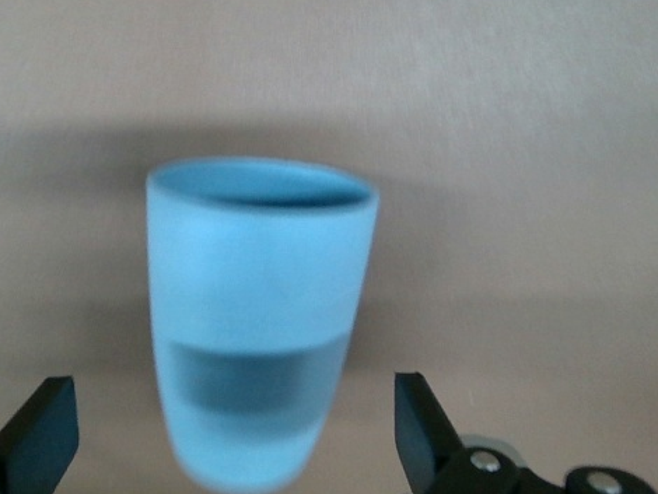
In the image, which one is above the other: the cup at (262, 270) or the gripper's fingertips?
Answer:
The cup at (262, 270) appears above the gripper's fingertips in the image.
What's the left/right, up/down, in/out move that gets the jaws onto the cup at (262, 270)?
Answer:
The move is 8 mm to the right, 36 mm up and 3 mm back.
